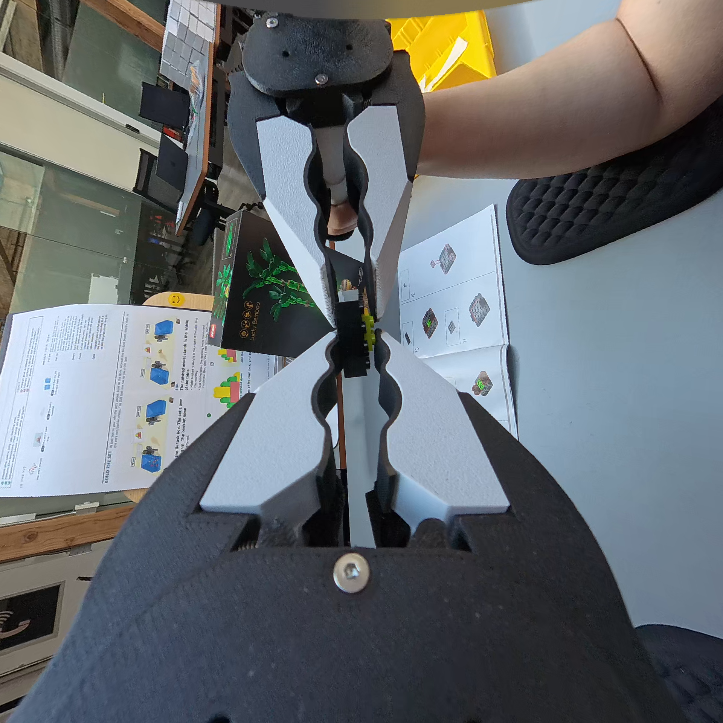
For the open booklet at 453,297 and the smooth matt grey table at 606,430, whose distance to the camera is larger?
the open booklet
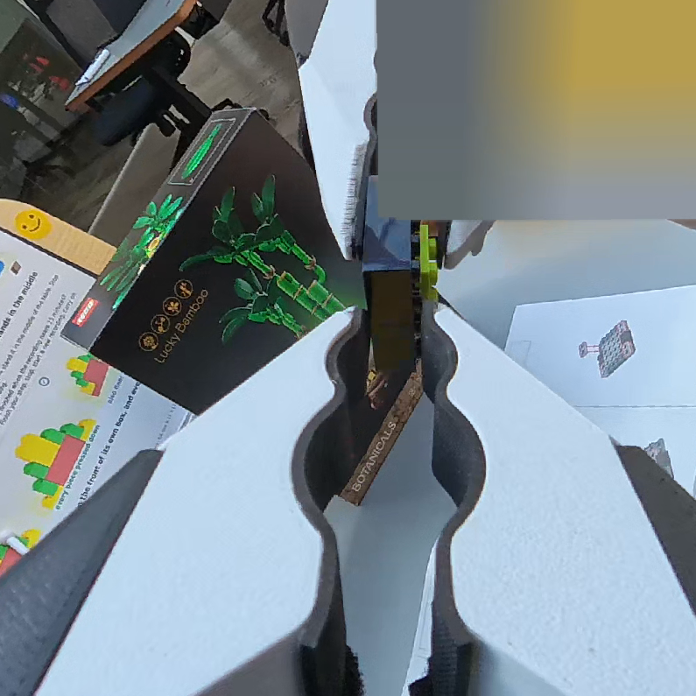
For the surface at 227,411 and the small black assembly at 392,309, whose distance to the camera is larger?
the small black assembly at 392,309
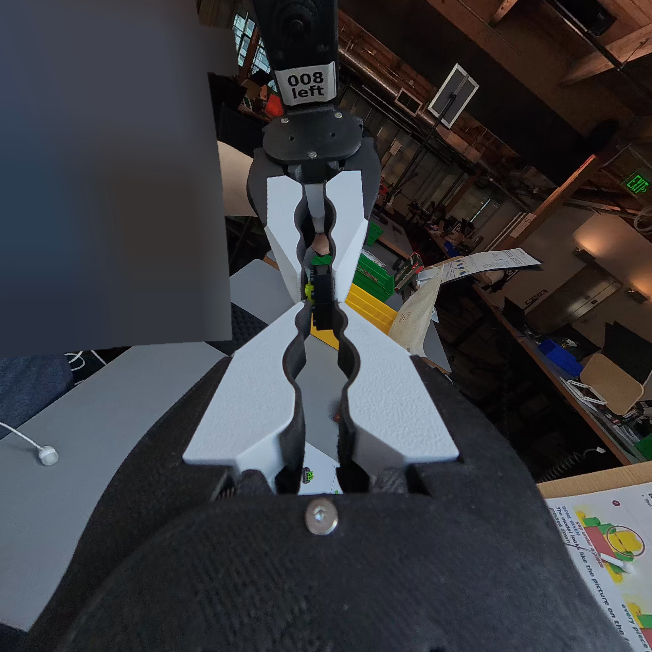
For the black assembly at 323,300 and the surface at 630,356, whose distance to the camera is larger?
the surface at 630,356
